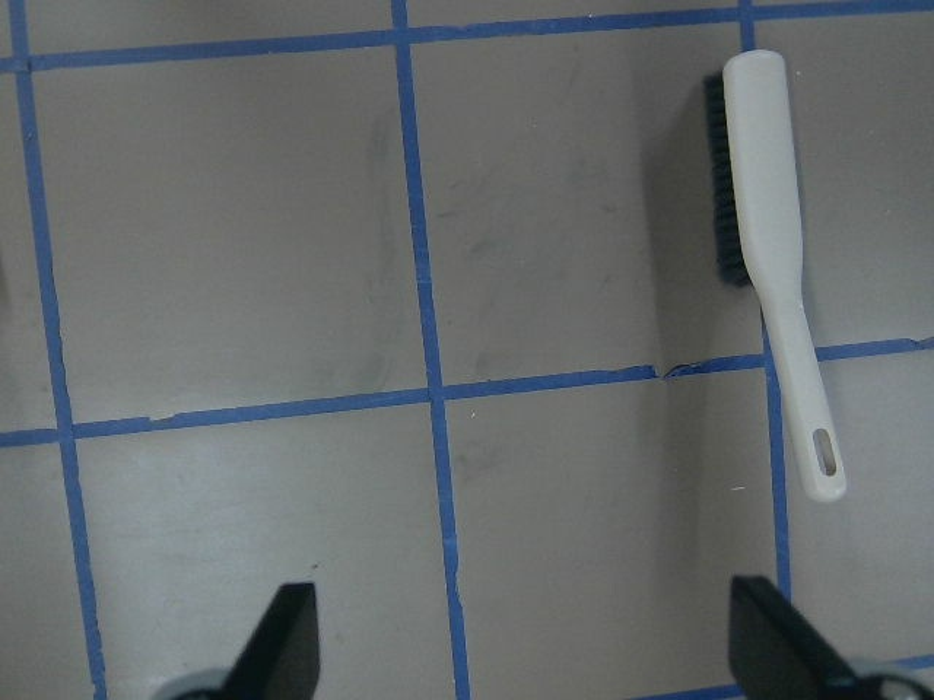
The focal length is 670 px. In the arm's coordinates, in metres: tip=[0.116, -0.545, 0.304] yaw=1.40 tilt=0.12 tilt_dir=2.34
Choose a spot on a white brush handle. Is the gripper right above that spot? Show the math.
White brush handle: at (753, 76)
Where the gripper would land: (459, 435)
Gap right in the image ≈ 0.186 m
Gap up in the image ≈ 0.227 m
Image right, in the arm's axes = (cos(yaw), sin(yaw)) = (cos(1.40), sin(1.40)) = (0.170, 0.985)
Image up, in the arm's axes = (-sin(yaw), cos(yaw)) = (-0.985, 0.170)
Move = gap right × image right + gap up × image up = 0.186 × (0.170, 0.985) + 0.227 × (-0.985, 0.170) = (-0.192, 0.222) m
Goal = tip + move = (0.116, -0.545) + (-0.192, 0.222) = (-0.076, -0.323) m
Length of the move = √((-0.192)² + 0.222²) = 0.294 m
Lined up (within 0.02 m)? 0.294 ≥ 0.02, so no
